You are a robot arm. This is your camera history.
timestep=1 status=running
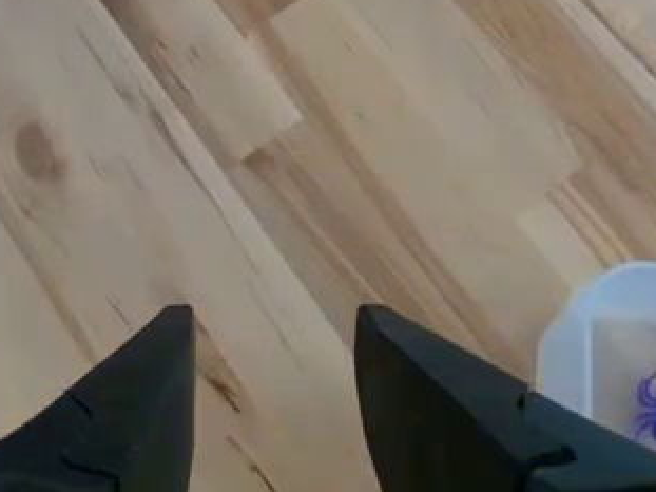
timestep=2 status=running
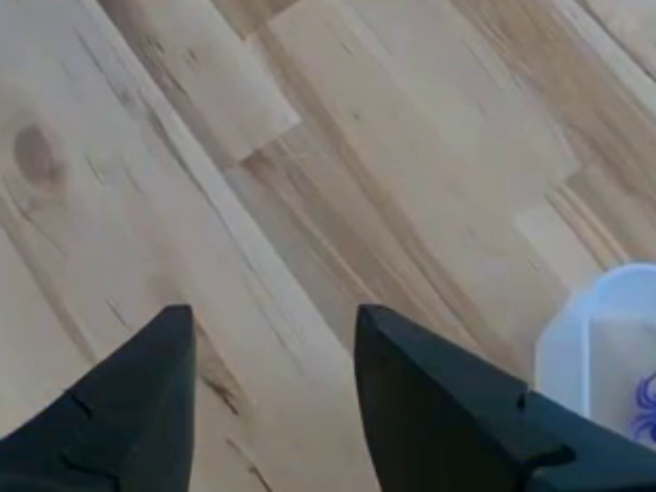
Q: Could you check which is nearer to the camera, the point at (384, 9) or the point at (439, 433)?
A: That would be the point at (439, 433).
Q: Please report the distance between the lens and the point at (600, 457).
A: It's 6.6 centimeters away.
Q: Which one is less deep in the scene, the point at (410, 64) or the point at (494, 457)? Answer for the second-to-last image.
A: Going with the point at (494, 457).
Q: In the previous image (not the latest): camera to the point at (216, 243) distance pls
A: It's about 29.4 centimeters away.
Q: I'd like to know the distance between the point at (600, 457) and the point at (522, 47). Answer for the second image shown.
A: That's roughly 28.1 centimeters.
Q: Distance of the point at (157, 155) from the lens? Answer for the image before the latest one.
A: About 30.1 centimeters from the camera.
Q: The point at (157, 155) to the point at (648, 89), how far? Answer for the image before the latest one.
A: 21.6 centimeters
